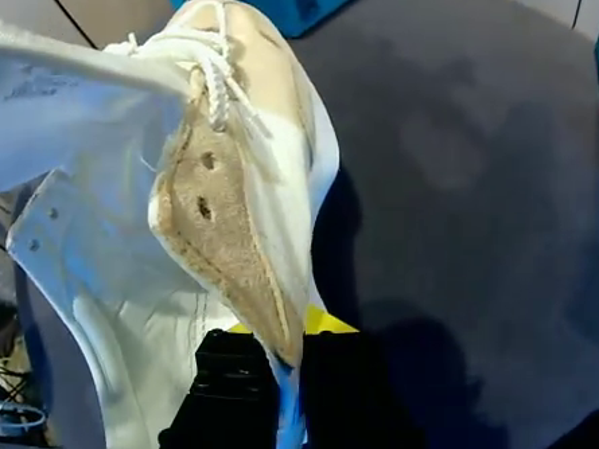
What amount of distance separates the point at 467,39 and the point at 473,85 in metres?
0.10

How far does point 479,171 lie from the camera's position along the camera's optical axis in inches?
7.75

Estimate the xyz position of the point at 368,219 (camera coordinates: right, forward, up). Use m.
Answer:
(0.052, 0.211, 0.003)

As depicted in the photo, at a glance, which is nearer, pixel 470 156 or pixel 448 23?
pixel 470 156

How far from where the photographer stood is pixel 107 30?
94.5 cm

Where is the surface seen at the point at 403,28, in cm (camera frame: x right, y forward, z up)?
(13.7, 28.5, 24.9)

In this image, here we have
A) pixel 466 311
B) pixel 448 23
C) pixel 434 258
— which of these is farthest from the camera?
pixel 448 23

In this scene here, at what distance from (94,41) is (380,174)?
61.44 inches

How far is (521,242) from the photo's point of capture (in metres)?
0.17

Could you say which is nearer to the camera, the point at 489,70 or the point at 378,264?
the point at 378,264

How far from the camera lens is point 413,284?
0.18 meters

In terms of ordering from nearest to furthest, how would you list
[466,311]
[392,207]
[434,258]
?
1. [466,311]
2. [434,258]
3. [392,207]

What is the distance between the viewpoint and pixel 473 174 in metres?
0.20

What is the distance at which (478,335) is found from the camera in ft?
0.51

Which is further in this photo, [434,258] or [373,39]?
[373,39]

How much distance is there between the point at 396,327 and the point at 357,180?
0.387 ft

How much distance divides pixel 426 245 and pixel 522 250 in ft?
0.27

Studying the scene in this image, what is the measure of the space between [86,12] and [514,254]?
1.72m

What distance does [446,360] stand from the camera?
0.16m

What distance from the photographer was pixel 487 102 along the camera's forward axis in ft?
0.71

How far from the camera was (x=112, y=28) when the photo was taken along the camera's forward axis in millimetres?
970

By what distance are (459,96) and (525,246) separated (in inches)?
6.20

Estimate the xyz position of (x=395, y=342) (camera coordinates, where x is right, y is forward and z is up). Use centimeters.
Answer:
(6.4, 17.3, -8.0)
